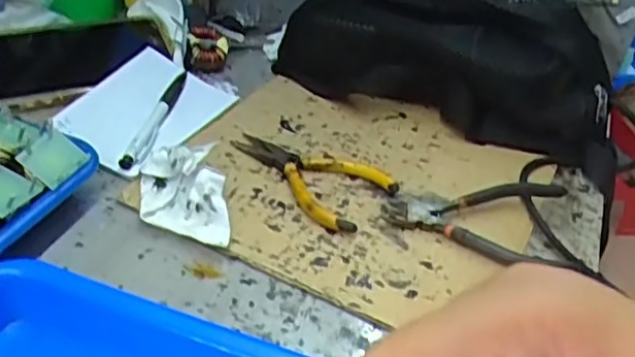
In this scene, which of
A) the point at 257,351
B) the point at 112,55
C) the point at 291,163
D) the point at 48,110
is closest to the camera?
the point at 257,351

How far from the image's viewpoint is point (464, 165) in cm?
49.9

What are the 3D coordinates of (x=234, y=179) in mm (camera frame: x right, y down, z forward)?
(-60, 0, 465)

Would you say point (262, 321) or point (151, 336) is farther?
point (262, 321)

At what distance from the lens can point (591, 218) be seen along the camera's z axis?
1.509ft

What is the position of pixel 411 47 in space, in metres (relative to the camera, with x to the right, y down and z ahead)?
(0.078, -0.108, 0.533)

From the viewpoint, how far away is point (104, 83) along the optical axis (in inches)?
21.02

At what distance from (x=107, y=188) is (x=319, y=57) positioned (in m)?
0.22

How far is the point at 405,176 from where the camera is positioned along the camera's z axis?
474 mm

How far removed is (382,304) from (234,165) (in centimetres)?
16.3

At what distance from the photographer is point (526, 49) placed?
486 mm

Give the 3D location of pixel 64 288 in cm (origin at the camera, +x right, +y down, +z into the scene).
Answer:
(-13.4, 5.8, 34.1)

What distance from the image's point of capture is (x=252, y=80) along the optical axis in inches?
23.30

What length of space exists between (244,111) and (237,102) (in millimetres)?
18

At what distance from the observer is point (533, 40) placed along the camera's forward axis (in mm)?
482

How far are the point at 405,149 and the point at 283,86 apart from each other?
0.447ft

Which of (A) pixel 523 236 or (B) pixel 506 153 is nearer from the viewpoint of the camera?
(A) pixel 523 236

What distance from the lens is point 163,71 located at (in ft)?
1.81

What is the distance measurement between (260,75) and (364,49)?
10.8cm

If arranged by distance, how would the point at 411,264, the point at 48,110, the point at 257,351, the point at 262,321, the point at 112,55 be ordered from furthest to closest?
the point at 112,55 > the point at 48,110 > the point at 411,264 > the point at 262,321 > the point at 257,351

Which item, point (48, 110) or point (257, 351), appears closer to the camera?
point (257, 351)

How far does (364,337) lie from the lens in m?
0.36
